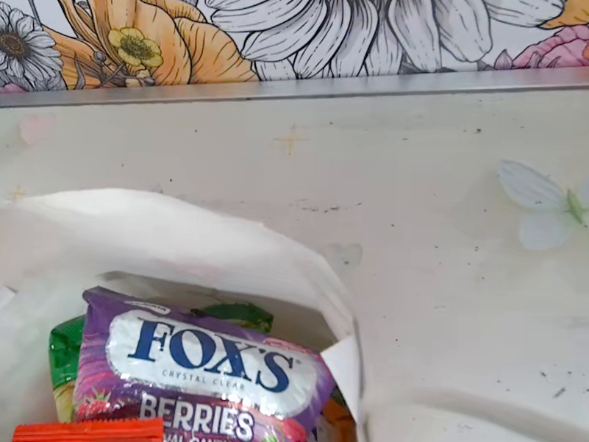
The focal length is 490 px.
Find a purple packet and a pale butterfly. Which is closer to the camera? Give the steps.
Purple packet: at (239, 389), depth ~ 21.5 cm
Pale butterfly: at (562, 208), depth ~ 40.3 cm
Compare the depths: 21.5 < 40.3
Answer: purple packet
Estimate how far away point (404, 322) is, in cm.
39.8
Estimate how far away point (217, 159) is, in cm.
52.4
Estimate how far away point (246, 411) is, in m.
0.212
